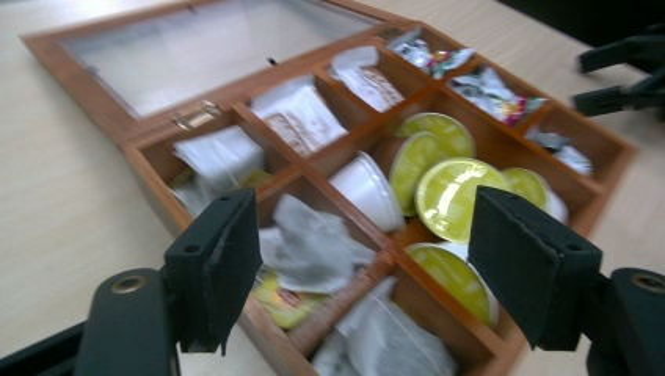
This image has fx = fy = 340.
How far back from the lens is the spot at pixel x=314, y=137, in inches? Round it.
8 inches
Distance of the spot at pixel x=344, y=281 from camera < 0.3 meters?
yes
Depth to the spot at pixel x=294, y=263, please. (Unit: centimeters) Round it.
15 centimeters
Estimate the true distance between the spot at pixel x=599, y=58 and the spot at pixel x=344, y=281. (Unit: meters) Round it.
0.41 meters
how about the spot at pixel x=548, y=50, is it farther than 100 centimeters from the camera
no
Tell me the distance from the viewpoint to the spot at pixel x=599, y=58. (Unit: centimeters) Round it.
37 centimeters
